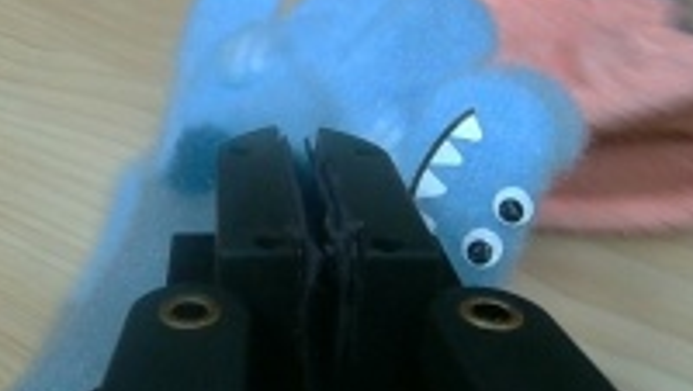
As the crow flies, the blue glove located at [355, 57] to the point at [632, 389] is 5.3 inches.
In camera coordinates, the point at [375, 150] has a depth of 3.9 inches.
The distance from the camera to the point at [403, 330] is 3.0 inches.
Measured from the camera, the farther of the blue glove located at [355, 57] and the point at [632, 389] is the point at [632, 389].
